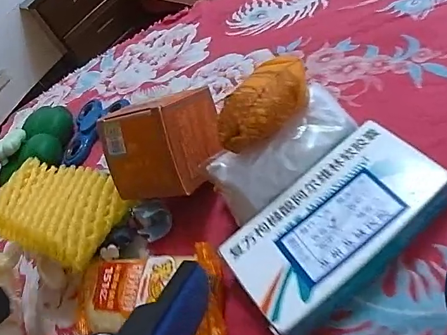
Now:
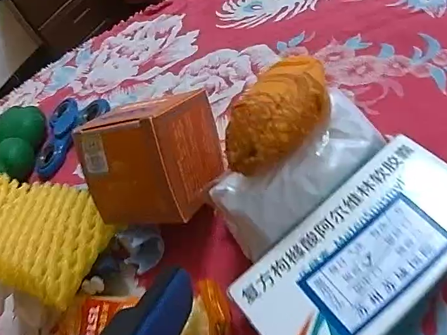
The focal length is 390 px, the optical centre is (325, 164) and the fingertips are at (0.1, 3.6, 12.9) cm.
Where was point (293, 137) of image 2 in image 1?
[270, 120]
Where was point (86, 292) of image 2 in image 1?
[103, 258]
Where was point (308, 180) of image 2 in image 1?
[287, 158]
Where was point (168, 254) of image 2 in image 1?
[175, 226]
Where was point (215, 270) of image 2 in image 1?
[213, 236]
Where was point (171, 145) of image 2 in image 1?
[177, 130]
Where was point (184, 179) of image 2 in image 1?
[187, 158]
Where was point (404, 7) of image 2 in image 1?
[391, 12]
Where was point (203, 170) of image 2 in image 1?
[204, 152]
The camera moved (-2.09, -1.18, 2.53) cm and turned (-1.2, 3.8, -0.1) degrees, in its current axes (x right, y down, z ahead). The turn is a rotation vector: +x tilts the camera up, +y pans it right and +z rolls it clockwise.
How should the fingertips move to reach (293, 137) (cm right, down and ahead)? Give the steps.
Match in image 1: (270, 120)
Lens distortion: small
Corrected for the turn = (270, 120) rotated by (1.2, -3.8, 0.1) degrees = (243, 111)
Disparity in x = 243 - 293 = -50 px
Pixels from centre = 243 - 325 = -82 px
Depth = (focal length * move right - pixels from centre * move ahead) / disparity = (390 * (-2.09) - (-82) * 2.53) / (-50) = (-815.1 - (-207.46)) / (-50) = -607.64 / (-50) = 12.2 cm
Right of the camera = (x - centre x) * depth / focal length = (293 - 325) * 12.2 / 390 = -1.0 cm
Down from the camera = (y - centre y) * depth / focal length = (137 - 164) * 12.2 / 390 = -0.8 cm
Offset = (right, down, depth) - fingertips = (-1.0, -0.8, 12.2) - (0.1, 3.6, 12.9) = (-1.1, -4.4, -0.7) cm
Between the fingers? no
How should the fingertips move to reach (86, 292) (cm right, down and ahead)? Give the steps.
Match in image 1: (103, 258)
Lens distortion: too large to triangulate
Depth ≈ 14.2 cm
Right of the camera ≈ -10.6 cm
Down from the camera ≈ 5.6 cm
Offset = (right, down, depth) - fingertips = (-10.6, 5.6, 14.2) - (0.1, 3.6, 12.9) = (-10.7, 2.0, 1.3) cm
Between the fingers? no
